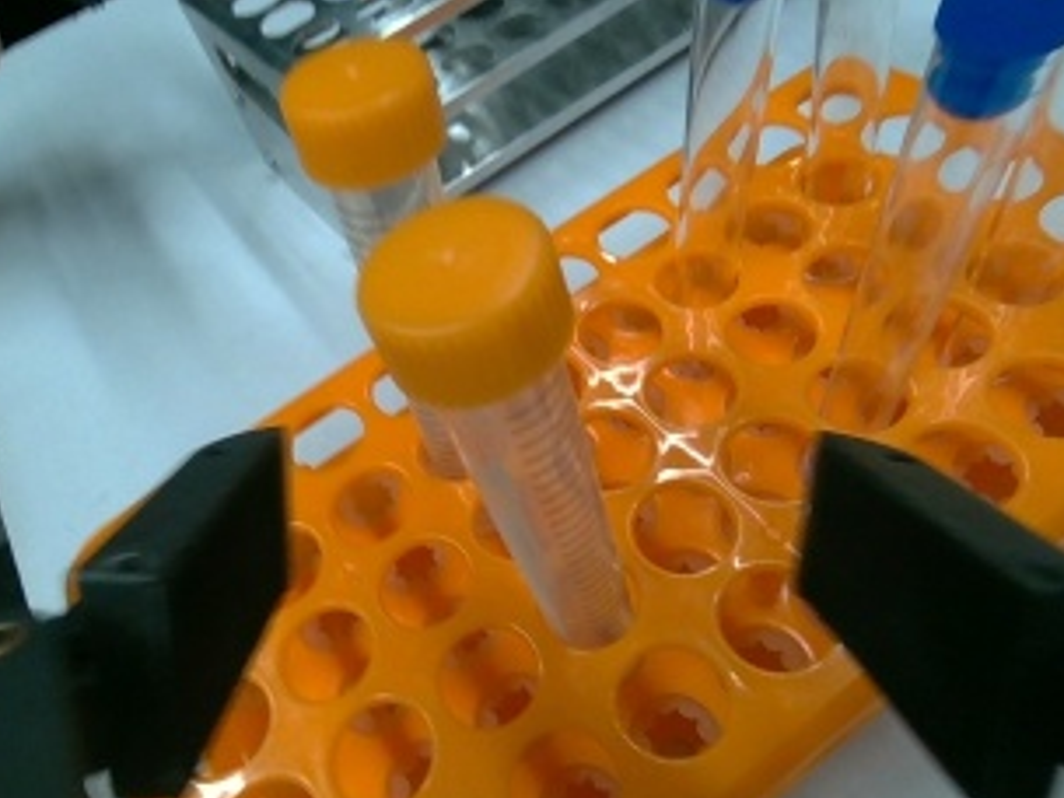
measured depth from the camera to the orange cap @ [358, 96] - 0.095m
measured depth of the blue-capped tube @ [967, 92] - 0.099m
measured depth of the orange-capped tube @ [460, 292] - 0.071m
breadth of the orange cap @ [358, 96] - 0.019m
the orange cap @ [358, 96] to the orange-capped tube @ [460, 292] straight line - 0.039m
